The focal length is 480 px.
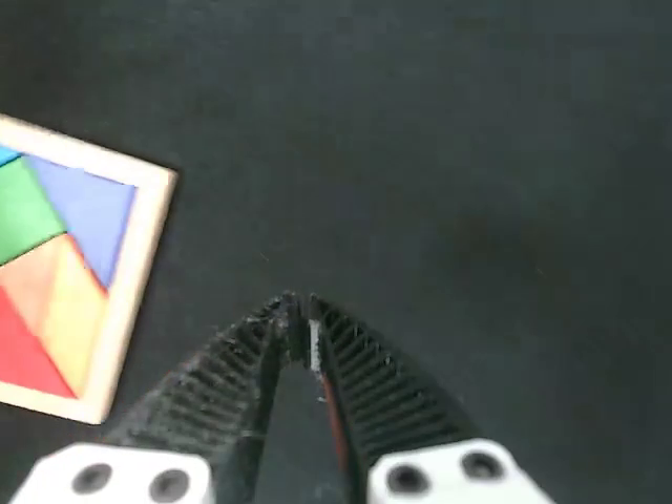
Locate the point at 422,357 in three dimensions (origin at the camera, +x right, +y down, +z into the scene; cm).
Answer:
(4.6, 5.6, 23.8)

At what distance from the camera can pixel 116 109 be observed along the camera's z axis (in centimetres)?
20.9

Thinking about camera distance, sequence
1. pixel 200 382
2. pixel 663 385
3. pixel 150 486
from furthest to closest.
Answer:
pixel 663 385 > pixel 200 382 > pixel 150 486

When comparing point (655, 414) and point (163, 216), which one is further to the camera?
point (655, 414)

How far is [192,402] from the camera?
9.2 cm

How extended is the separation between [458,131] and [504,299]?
3.37 inches

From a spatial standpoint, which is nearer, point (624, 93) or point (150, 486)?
point (150, 486)

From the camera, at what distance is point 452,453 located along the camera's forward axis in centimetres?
7.9

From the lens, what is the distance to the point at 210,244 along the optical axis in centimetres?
21.9

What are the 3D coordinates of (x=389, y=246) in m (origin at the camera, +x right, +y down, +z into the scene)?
(0.028, 0.000, 0.227)

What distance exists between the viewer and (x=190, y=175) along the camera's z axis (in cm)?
21.4

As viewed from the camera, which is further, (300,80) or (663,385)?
(663,385)

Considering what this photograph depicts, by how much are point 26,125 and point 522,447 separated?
283mm

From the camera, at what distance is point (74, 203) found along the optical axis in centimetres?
21.0

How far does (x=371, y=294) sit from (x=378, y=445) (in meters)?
0.148

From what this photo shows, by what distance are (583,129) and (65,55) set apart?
9.16 inches

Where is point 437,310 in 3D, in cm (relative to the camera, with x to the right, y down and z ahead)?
(5.3, 3.2, 23.5)

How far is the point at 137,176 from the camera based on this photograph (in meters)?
0.210

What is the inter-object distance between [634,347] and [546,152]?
111 millimetres

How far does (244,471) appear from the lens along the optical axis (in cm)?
8.8

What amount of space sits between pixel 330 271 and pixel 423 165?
0.066 m

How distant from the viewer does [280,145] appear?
21.4cm

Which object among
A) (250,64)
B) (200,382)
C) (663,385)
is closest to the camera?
(200,382)
